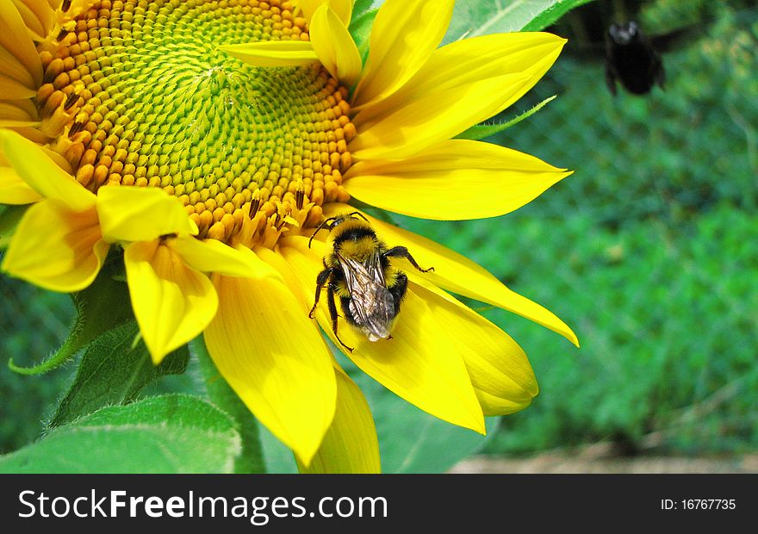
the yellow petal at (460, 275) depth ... 20.2 cm
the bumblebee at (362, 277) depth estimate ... 20.6 cm
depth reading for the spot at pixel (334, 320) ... 20.1 cm
